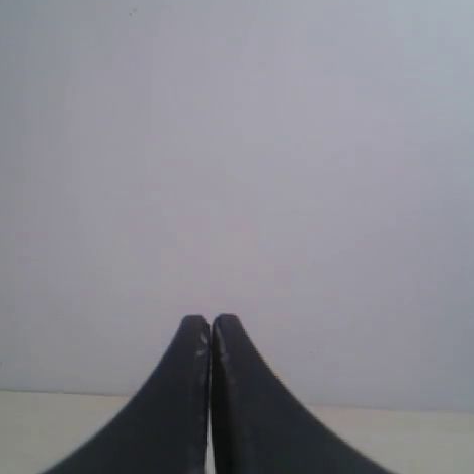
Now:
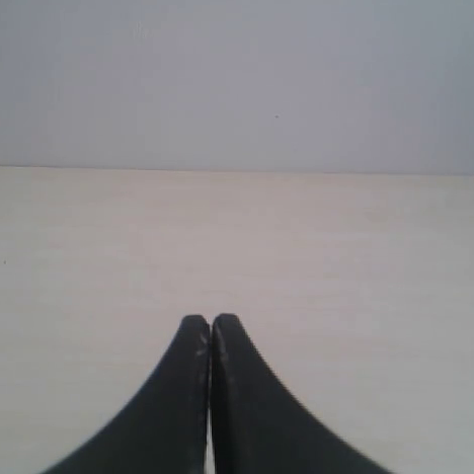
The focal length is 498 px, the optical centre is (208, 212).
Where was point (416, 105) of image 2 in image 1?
[457, 350]
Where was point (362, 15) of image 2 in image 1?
[395, 274]
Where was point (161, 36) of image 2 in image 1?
[215, 288]
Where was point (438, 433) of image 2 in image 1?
out of view
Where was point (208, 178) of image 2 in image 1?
hidden
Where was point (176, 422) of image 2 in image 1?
on the gripper
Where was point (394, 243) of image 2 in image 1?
out of view
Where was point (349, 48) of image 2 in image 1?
[386, 300]
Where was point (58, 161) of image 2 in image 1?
[117, 390]
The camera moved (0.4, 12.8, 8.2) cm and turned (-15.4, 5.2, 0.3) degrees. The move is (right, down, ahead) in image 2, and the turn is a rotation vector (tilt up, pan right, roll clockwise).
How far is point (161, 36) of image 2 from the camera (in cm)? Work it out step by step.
In image 1: (215, 288)
Lens distortion: small
With the camera's turn undone = (215, 288) rotated by (15.4, -5.2, -0.3) degrees = (170, 153)
Disparity in y = 153 − 36 = 117 px
Pixels from centre = 153 − 212 = -59 px
Depth = (focal length × move down − pixels from centre × move ahead) ÷ disparity = (498 × 12.8 − (-59) × 8.2) ÷ 117 = (6374.4 − (-483.8)) ÷ 117 = 6858.2 ÷ 117 = 58.6 cm
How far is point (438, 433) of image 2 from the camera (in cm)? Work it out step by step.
In image 1: out of view, so can't triangulate
Depth ≈ 33.3 cm
